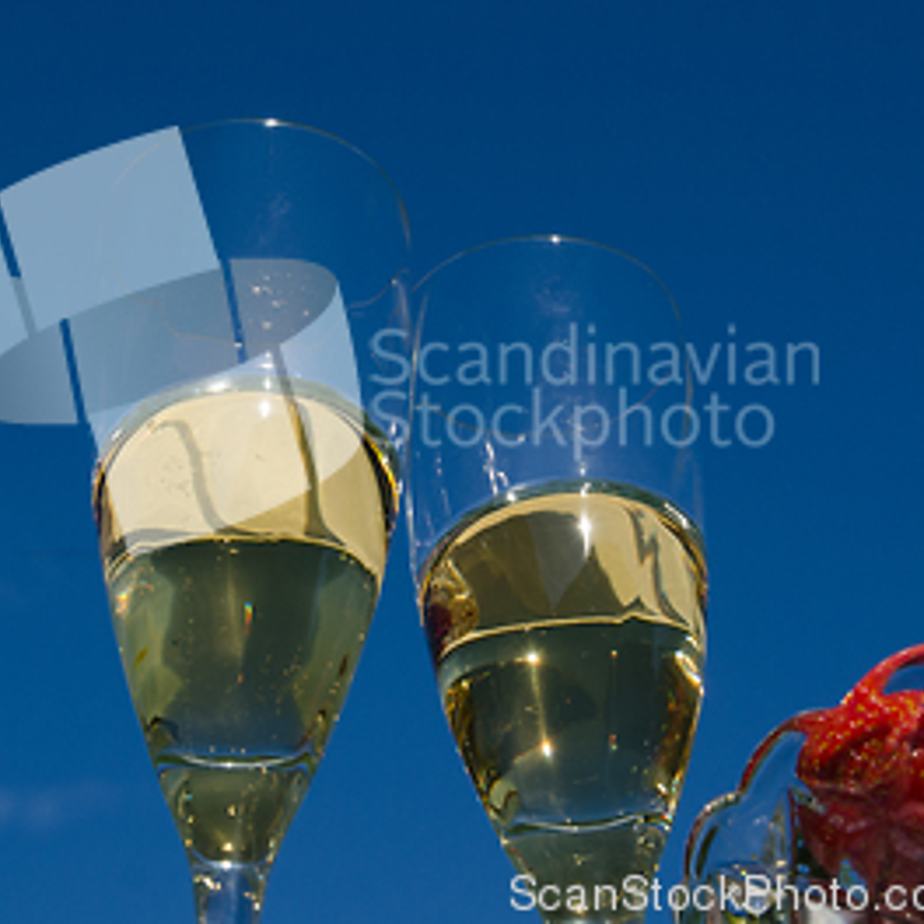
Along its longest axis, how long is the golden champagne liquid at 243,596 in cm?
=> 9.0 cm.
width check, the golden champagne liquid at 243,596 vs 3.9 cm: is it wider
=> Yep.
